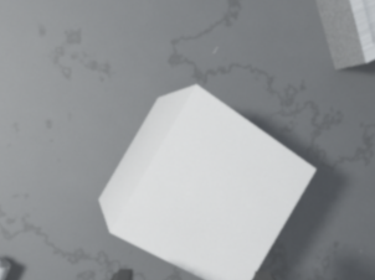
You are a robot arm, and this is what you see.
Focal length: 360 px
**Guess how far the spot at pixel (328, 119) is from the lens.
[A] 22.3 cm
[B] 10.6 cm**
A

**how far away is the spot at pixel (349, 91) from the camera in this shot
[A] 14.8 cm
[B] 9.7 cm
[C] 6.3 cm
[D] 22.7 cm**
D

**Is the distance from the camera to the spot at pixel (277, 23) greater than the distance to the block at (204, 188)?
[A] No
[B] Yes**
B

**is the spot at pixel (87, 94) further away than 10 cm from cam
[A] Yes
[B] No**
A

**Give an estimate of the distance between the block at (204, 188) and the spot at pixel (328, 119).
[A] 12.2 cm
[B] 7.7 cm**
A

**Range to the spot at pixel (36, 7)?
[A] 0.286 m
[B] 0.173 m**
B

